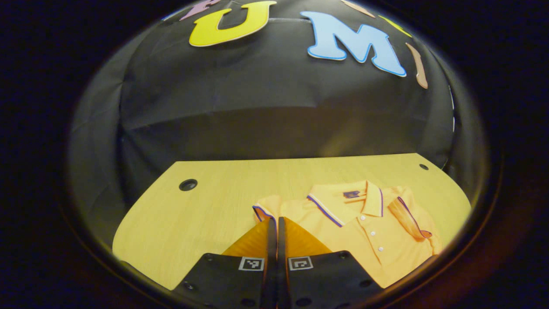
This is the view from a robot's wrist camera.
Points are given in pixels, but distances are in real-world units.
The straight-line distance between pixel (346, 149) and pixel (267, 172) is 289 millimeters.
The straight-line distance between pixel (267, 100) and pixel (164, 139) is 443 millimeters.
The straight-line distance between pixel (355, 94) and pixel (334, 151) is 234 millimeters.
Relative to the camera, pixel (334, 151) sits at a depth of 446 millimeters.
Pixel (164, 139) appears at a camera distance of 433 millimeters.
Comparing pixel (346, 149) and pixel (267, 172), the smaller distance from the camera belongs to pixel (267, 172).
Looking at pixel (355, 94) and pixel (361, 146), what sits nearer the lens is pixel (355, 94).
